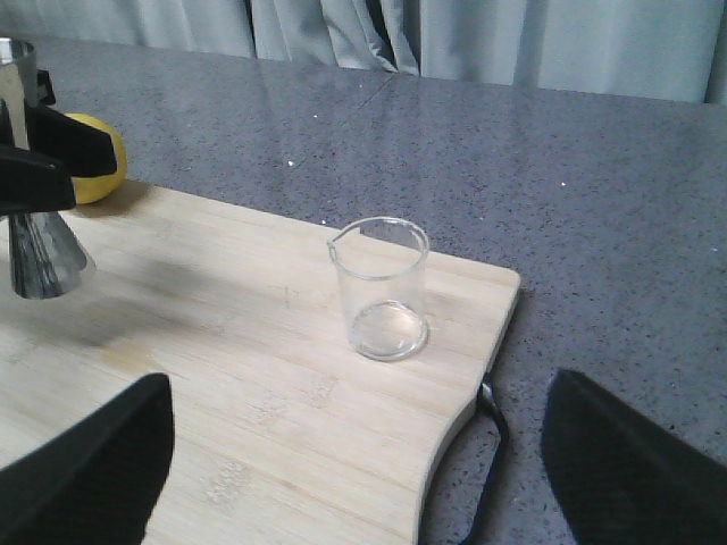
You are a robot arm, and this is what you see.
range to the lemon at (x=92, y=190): 16.0 inches.
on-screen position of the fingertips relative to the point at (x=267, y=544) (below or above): Above.
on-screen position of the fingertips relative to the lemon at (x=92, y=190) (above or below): Below.
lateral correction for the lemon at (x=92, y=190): Left.
